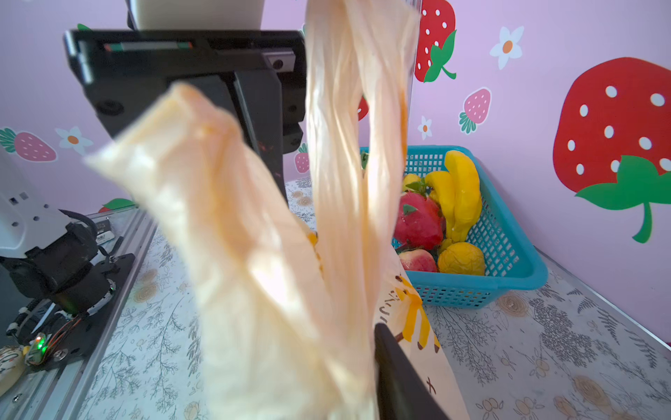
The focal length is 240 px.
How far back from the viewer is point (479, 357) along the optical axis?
0.302m

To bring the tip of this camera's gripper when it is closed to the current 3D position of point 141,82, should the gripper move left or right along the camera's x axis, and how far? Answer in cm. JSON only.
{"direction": "left", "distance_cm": 6.9}

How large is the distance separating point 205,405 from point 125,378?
0.132 metres

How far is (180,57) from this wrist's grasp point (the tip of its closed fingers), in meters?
0.121

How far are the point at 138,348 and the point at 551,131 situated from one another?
0.725 meters

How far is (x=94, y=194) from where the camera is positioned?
61.4 centimetres

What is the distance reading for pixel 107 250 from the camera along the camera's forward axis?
516 mm

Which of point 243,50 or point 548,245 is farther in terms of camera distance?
point 548,245

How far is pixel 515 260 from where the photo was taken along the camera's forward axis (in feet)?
1.010

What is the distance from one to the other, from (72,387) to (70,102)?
52.7 cm

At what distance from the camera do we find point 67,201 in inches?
23.78

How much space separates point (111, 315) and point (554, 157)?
78.3cm

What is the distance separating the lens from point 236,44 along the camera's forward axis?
0.111 metres

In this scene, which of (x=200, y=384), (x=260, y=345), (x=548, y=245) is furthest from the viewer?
(x=548, y=245)

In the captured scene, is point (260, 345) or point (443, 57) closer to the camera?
point (260, 345)

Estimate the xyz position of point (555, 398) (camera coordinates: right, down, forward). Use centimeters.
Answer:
(25.3, 20.5, 26.5)

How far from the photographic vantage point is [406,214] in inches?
15.43

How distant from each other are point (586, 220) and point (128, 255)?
0.840 metres

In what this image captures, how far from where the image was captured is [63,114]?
0.516 meters

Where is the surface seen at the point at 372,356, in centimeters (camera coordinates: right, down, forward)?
(1.2, 4.3, 7.1)

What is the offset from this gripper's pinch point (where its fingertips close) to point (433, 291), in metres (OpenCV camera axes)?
(0.139, 0.059, 0.221)

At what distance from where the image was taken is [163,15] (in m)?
0.094

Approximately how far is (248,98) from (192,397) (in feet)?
1.190

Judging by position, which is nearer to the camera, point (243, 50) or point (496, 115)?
point (243, 50)

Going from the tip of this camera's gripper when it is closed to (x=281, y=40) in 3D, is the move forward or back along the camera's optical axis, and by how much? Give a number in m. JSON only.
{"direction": "forward", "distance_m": 0.028}

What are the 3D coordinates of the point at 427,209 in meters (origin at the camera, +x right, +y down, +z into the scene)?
(0.163, 0.009, 0.398)

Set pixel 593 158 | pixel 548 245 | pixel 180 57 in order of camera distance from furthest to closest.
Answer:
1. pixel 548 245
2. pixel 593 158
3. pixel 180 57
